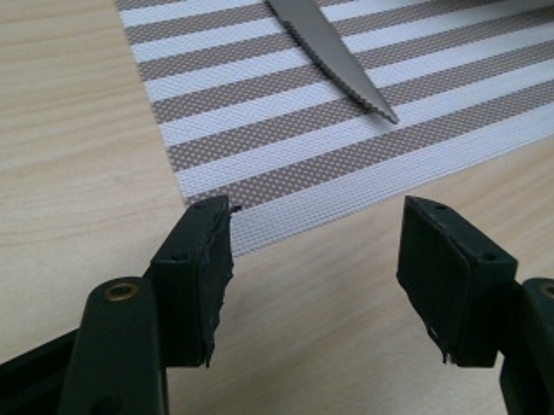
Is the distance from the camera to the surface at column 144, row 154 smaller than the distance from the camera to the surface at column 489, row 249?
no
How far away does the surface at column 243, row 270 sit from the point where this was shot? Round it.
12 centimetres
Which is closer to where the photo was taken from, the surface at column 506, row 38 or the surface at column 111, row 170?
the surface at column 111, row 170
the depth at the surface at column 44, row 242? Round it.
12 centimetres
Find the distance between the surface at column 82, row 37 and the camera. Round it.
16 centimetres
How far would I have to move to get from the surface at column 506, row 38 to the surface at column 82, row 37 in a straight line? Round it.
20 centimetres
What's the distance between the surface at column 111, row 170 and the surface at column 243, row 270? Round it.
6 centimetres
